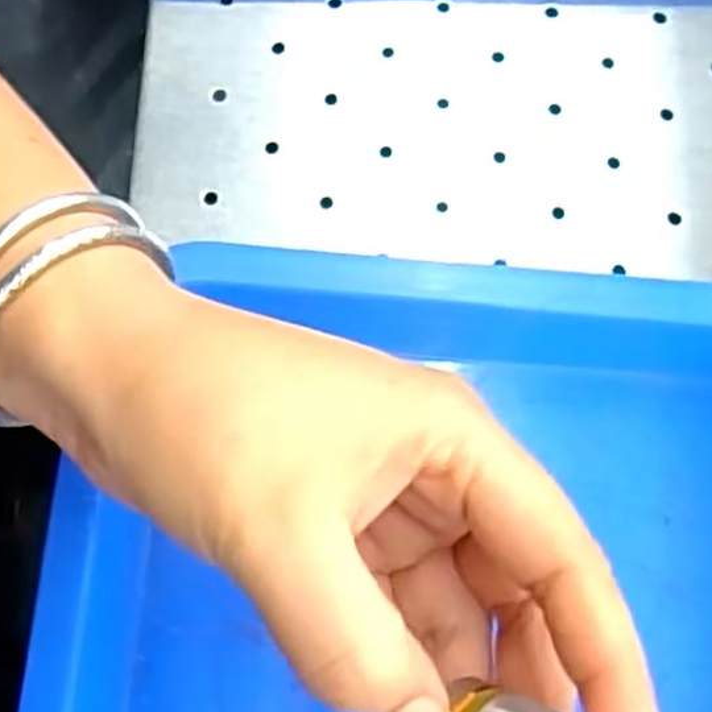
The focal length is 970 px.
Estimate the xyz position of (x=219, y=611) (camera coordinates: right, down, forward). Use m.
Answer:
(-0.039, 0.071, 0.277)

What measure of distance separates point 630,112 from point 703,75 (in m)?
0.032

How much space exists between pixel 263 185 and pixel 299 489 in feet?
0.554

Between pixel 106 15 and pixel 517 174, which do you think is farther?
pixel 106 15

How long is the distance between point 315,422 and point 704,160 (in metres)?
0.216

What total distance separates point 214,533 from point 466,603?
0.219 feet

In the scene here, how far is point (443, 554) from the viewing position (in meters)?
0.221

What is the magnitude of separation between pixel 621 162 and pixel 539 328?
81mm

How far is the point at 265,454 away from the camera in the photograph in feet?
0.605

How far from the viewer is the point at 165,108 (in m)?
0.334

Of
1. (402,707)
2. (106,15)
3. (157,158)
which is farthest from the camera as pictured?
(106,15)

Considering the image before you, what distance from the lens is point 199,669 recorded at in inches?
10.77

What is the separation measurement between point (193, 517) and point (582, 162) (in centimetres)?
21.2

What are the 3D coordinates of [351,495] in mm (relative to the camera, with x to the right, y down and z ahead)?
(-1, 26, 188)

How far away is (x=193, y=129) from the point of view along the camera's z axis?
13.09 inches

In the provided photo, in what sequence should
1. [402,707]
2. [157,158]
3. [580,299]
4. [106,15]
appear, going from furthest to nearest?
1. [106,15]
2. [157,158]
3. [580,299]
4. [402,707]

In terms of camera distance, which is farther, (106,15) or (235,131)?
(106,15)

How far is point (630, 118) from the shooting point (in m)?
0.342

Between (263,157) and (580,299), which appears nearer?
(580,299)

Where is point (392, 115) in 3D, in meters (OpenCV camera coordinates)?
(0.013, -0.085, 0.337)

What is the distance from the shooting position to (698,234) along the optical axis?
1.096 feet

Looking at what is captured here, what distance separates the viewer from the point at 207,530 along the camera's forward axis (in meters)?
0.182

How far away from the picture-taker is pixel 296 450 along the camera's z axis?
7.33 inches
